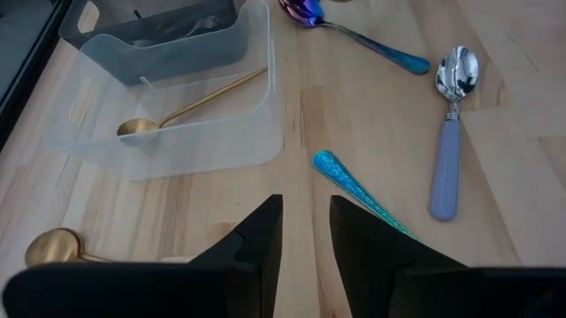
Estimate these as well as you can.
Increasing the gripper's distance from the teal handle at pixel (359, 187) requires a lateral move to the left.
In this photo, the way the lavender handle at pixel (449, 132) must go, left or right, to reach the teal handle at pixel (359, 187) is left.
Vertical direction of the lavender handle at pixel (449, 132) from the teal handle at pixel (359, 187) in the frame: up
